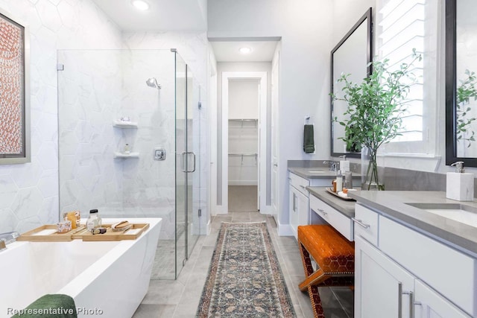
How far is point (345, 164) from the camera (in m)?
2.090
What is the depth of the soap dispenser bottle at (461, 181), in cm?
113.0
